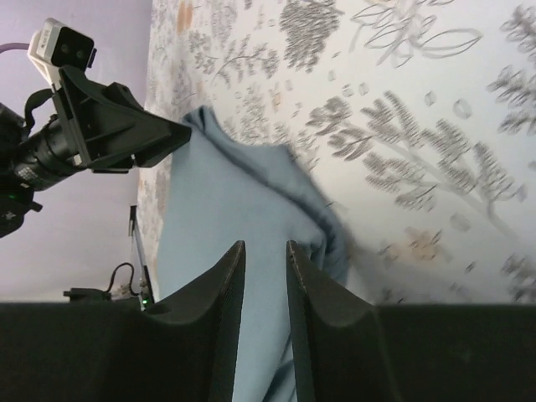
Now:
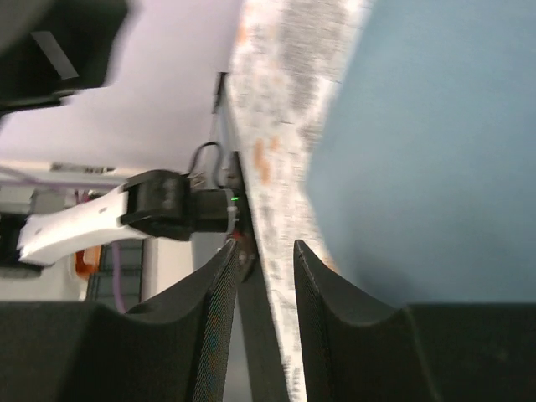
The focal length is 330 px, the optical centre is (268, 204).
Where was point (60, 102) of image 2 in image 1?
moved
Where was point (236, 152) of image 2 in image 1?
[145, 266]
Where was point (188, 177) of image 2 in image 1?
[109, 292]
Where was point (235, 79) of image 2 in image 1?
[140, 213]
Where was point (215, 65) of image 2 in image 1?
[126, 202]
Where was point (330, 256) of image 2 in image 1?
hidden
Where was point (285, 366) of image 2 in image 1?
out of view
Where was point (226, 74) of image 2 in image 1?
[136, 207]
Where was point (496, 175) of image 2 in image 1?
hidden
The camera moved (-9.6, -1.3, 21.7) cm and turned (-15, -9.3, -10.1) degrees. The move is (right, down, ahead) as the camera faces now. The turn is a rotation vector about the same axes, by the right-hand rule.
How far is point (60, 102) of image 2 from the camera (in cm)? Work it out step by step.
Match in image 1: it moved, so can't triangulate
Estimated depth ~ 22.4 cm
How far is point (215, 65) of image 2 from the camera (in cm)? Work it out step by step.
Match in image 1: (126, 202)
Lens distortion: small
With the camera's turn undone = (126, 202) rotated by (15, 9.3, 10.1) degrees = (191, 96)
Disparity in y = 96 - 65 = 31 px
Pixels from centre = 96 - 204 = -108 px
Depth = (focal length * move down - pixels from centre * move ahead) / disparity = (330 * (-1.3) - (-108) * 21.7) / 31 = (-429 - (-2343.6)) / 31 = 1914.6 / 31 = 61.8 cm
